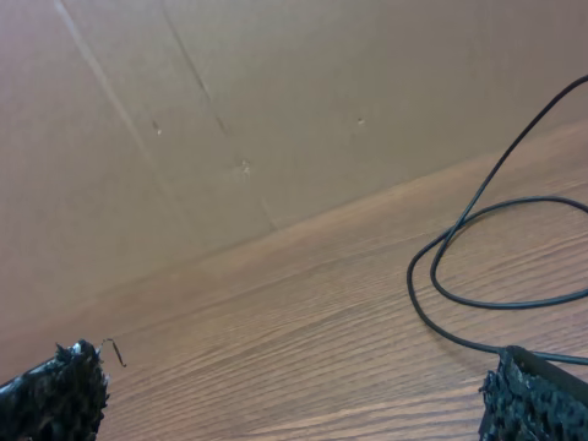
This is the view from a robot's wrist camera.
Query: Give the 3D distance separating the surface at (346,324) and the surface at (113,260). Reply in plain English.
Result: The distance is about 0.517 meters.
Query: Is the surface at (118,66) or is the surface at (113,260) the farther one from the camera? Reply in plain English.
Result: Probably the surface at (113,260).
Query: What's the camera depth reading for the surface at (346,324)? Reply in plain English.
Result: The surface at (346,324) sits about 0.391 meters away.
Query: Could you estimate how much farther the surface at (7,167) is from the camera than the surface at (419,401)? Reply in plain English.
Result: My estimate is 0.398 meters.
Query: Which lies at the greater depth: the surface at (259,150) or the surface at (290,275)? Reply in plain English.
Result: The surface at (259,150) is the more distant one.
